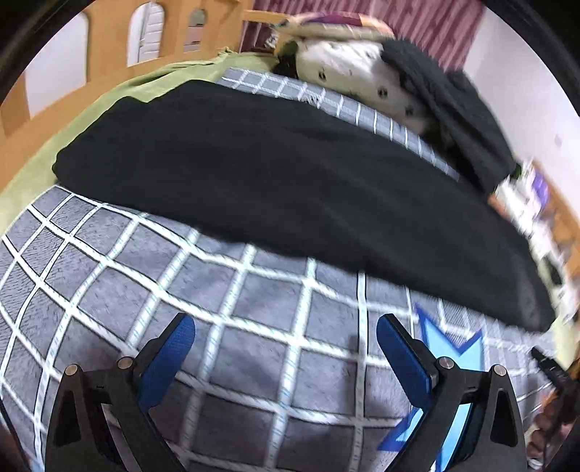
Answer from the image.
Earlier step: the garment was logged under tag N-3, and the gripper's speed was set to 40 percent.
1. From the camera, how far is pixel column 443, row 237?
19.8 cm
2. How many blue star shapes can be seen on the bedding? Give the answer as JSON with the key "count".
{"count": 1}
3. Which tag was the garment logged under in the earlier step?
The garment was logged under tag N-3.
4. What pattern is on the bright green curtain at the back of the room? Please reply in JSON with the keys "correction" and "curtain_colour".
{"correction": "The curtain at the back is not bright green; it is a purplish maroon.", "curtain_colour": "purplish maroon"}
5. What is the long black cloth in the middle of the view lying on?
The long black cloth is lying on a grey checked blanket.
